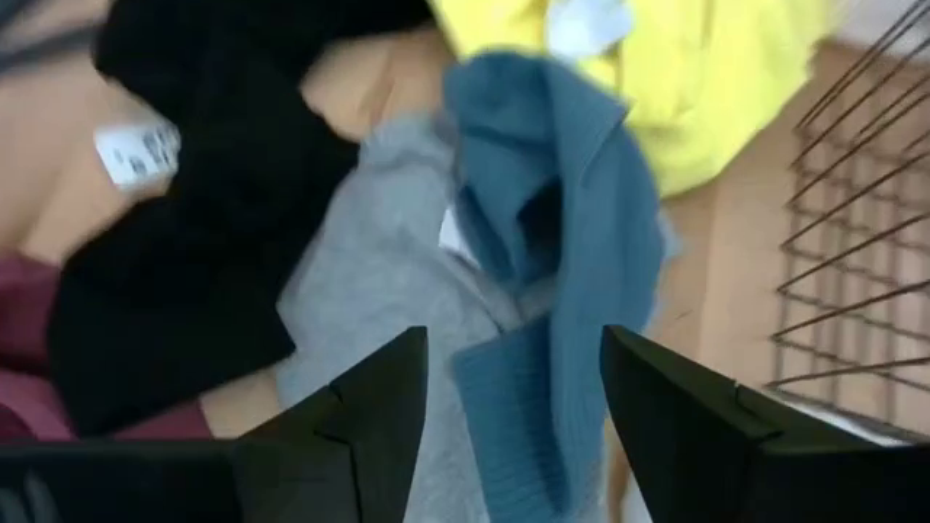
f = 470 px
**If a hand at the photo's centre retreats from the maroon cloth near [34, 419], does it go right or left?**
right

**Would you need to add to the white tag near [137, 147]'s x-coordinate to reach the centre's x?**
yes

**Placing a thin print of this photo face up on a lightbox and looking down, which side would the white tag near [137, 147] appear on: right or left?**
left

